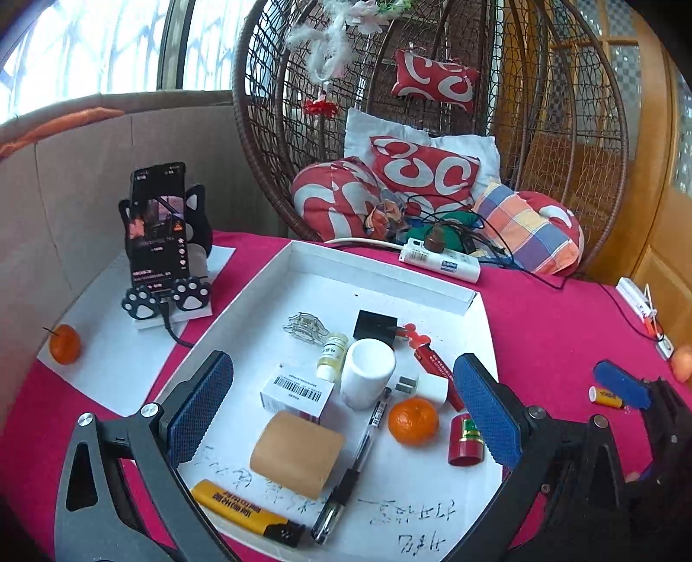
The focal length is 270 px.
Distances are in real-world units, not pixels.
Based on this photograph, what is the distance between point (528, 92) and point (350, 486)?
1185mm

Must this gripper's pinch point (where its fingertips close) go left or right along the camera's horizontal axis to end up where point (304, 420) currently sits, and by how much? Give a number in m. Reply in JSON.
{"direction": "left", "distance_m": 0.024}

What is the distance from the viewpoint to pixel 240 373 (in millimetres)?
218

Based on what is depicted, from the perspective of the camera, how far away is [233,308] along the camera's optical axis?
0.768 feet

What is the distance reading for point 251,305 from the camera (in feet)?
0.861

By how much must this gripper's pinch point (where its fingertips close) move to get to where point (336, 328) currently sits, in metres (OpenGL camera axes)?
(-0.006, -0.014, -0.149)

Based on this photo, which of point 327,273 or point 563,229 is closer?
point 327,273

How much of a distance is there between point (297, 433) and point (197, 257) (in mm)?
244

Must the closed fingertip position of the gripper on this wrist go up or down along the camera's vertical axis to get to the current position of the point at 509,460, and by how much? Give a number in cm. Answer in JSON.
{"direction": "down", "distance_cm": 1.9}

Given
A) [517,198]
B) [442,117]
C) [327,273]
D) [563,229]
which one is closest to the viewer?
[327,273]

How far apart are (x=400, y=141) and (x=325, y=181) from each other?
17.31 inches

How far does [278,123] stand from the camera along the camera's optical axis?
52.7cm

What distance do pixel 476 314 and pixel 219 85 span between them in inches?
46.05

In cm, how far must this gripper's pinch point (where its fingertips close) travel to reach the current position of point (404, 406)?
9.4

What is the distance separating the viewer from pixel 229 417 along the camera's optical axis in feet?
0.597

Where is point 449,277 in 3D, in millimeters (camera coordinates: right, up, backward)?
(165, 8, -388)

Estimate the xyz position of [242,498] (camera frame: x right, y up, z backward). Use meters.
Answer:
(-0.070, -0.151, -0.131)

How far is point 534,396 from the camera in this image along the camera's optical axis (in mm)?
220

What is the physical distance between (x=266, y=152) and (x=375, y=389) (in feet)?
1.512

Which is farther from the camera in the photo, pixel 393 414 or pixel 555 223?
pixel 555 223

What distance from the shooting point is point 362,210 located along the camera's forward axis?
1.504 ft

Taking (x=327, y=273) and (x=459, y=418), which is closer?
(x=459, y=418)

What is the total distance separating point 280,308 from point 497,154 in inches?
35.89

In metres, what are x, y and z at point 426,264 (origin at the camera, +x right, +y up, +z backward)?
(0.126, 0.028, -0.387)

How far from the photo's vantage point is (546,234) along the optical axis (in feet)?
1.483

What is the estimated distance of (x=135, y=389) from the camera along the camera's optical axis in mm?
178

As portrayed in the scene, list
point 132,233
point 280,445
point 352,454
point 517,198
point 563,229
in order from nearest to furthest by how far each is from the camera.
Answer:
point 280,445
point 352,454
point 132,233
point 563,229
point 517,198
